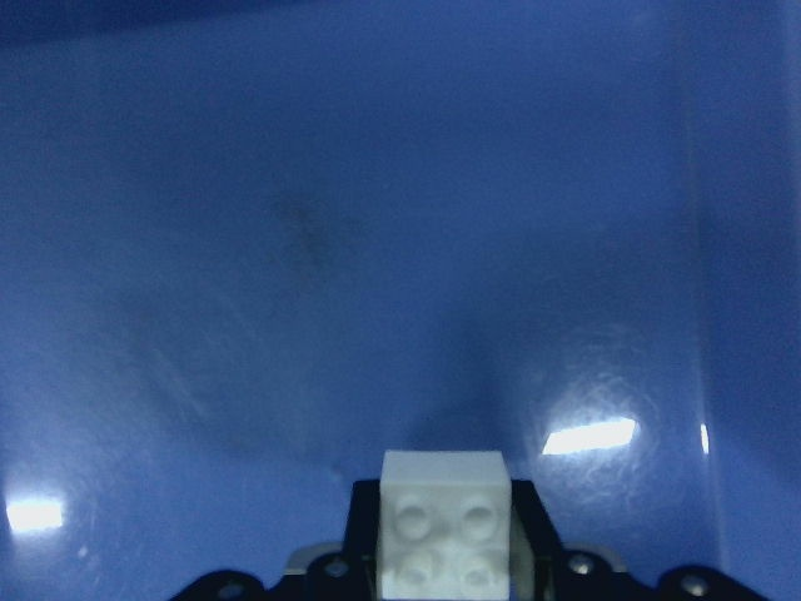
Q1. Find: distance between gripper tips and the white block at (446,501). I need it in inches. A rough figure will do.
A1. 1 inch.

